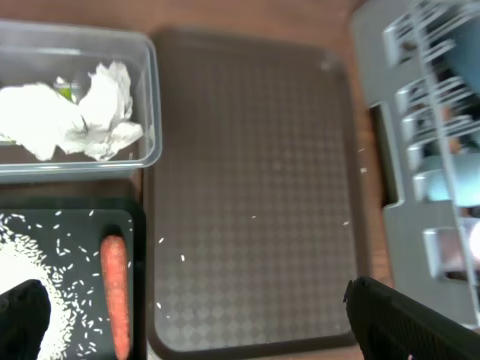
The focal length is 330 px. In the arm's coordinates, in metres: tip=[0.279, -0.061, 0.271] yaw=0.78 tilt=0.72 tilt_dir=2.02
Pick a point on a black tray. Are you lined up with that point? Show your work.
Black tray: pixel (118, 218)
Where the gripper would land if lowered vertically: (123, 262)
Gap right in the picture ~ -0.007 m
Gap up in the picture ~ 0.047 m
Picture right, in the arm's axes = (cos(yaw), sin(yaw)) = (cos(0.78), sin(0.78)) = (0.711, 0.703)
Picture up, in the arm's axes = (-sin(yaw), cos(yaw)) = (-0.703, 0.711)
Move = gap right * picture right + gap up * picture up = -0.007 * (0.711, 0.703) + 0.047 * (-0.703, 0.711) = (-0.038, 0.028) m
Goal = tip + move = (0.279, -0.061) + (-0.038, 0.028) = (0.241, -0.033) m
Length of the move = sqrt((-0.038)**2 + 0.028**2) = 0.047 m
Lined up (within 0.02 m)? 0.047 >= 0.02, so no
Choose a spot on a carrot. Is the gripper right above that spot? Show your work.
Carrot: pixel (114, 248)
Where the gripper would land if lowered vertically: (123, 262)
Gap right in the picture ~ -0.011 m
Gap up in the picture ~ 0.015 m
Picture right, in the arm's axes = (cos(yaw), sin(yaw)) = (cos(0.78), sin(0.78)) = (0.711, 0.703)
Picture up, in the arm's axes = (-sin(yaw), cos(yaw)) = (-0.703, 0.711)
Move = gap right * picture right + gap up * picture up = -0.011 * (0.711, 0.703) + 0.015 * (-0.703, 0.711) = (-0.018, 0.003) m
Goal = tip + move = (0.279, -0.061) + (-0.018, 0.003) = (0.261, -0.058) m
Length of the move = sqrt((-0.018)**2 + 0.003**2) = 0.018 m
Lined up (within 0.02 m)? 0.018 < 0.02, so yes
